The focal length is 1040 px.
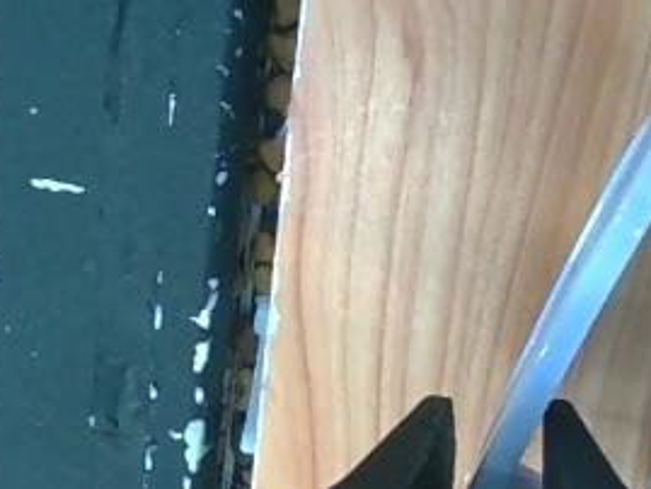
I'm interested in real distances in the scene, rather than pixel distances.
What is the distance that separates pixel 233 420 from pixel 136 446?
0.020 metres

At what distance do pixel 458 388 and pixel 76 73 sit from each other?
7.9cm

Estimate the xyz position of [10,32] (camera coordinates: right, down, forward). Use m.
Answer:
(-0.047, -0.033, 0.175)

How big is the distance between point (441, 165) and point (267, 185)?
29 mm

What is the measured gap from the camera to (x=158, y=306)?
0.612 feet

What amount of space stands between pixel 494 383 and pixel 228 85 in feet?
0.210

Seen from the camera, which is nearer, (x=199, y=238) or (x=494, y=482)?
(x=494, y=482)

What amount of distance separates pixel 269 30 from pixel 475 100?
0.108ft

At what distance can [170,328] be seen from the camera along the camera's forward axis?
18.7cm

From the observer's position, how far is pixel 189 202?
17.7cm

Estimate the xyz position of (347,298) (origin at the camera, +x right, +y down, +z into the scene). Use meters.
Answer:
(0.004, 0.009, 0.175)

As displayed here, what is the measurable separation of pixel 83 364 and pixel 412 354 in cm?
6.0

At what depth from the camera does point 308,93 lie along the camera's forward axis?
0.539 ft

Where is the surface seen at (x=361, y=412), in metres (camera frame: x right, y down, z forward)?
(0.007, 0.029, 0.182)

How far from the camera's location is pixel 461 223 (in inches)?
6.46

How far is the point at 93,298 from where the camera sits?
189 mm

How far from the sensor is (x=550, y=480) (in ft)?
0.365

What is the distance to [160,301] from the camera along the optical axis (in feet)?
0.609

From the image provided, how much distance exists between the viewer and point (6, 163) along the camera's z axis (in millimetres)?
184
